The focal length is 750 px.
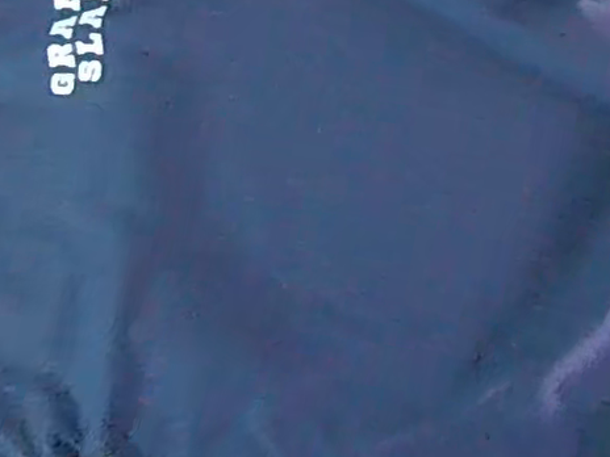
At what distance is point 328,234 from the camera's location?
18.75 inches

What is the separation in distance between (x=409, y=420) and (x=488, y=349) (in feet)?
0.210

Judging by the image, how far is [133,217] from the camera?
0.482 meters

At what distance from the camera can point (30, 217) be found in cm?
49.1

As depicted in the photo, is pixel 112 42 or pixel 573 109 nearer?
pixel 573 109

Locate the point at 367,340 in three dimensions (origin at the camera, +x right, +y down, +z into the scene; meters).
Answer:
(0.040, 0.068, 0.472)

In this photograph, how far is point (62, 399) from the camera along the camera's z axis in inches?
19.43

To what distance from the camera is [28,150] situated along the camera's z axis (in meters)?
0.486

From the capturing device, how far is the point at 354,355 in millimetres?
474

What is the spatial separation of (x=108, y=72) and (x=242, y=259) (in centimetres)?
14.0

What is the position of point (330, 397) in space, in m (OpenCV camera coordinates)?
(0.017, 0.102, 0.476)

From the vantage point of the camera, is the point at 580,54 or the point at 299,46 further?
the point at 299,46

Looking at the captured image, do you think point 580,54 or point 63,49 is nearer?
point 580,54

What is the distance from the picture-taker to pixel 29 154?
48.6cm

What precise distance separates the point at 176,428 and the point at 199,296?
81 mm

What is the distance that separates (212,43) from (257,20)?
31 millimetres

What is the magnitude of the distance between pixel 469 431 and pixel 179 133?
9.84 inches

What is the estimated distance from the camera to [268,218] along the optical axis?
47.8cm

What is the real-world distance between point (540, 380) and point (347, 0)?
0.833 feet

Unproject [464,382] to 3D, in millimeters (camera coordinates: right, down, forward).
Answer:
(96, 91, 453)

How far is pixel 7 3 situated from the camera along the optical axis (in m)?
0.469
